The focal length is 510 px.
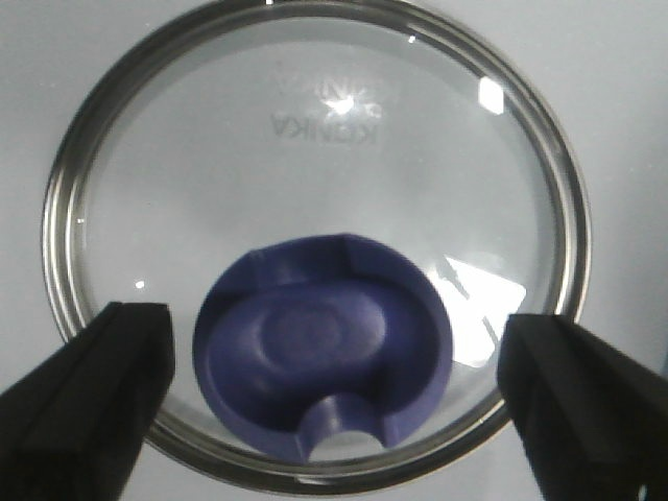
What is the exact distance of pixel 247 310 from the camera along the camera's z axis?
123 mm

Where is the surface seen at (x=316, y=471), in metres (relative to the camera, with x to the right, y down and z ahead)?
(-0.007, 0.093, 0.196)

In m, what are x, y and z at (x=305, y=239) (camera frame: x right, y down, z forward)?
(-0.007, 0.003, 0.121)

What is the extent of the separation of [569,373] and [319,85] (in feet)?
0.376

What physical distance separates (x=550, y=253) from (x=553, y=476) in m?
0.115

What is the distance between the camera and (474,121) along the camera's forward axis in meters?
0.170

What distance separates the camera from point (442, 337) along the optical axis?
127mm

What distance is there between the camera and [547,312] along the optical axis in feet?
0.611

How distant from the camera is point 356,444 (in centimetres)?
20.0

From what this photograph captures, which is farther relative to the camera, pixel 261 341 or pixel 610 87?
pixel 610 87

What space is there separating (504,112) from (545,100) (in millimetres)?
12

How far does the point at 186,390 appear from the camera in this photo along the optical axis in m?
0.197

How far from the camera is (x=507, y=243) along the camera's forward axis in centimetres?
18.2

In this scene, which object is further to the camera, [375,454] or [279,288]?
[375,454]

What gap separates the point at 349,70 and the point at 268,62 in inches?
1.01

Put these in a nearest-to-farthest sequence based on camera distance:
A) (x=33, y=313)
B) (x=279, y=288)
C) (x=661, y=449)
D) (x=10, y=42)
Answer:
(x=661, y=449)
(x=279, y=288)
(x=10, y=42)
(x=33, y=313)

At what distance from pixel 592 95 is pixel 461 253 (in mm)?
66

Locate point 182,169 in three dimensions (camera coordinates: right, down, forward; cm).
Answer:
(-5.1, -1.9, 17.3)

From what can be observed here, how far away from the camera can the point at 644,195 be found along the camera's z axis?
0.177 metres

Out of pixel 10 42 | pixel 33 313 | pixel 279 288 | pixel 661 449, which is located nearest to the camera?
pixel 661 449

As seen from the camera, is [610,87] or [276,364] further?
[610,87]

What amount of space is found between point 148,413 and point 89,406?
18 mm

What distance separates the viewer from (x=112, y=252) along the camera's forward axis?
18.0cm
